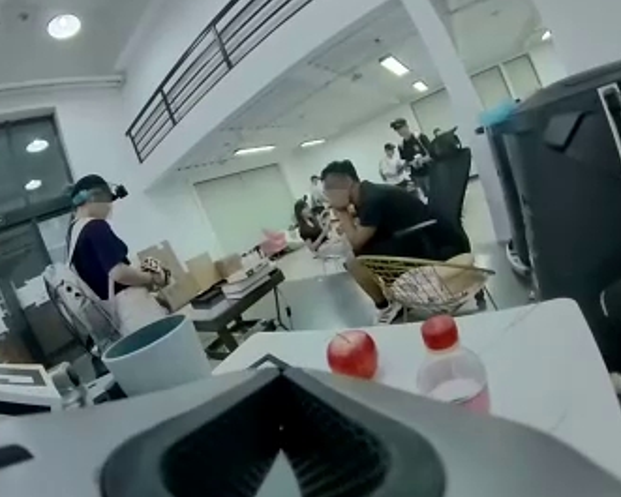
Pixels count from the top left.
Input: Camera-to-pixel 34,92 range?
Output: 3.26 m.
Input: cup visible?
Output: Yep.
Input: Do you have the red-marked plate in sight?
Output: Nope.
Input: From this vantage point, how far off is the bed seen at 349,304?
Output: I'd need a view that shows the bed, and this one doesn't.
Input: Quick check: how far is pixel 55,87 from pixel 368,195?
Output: 5.89 m.
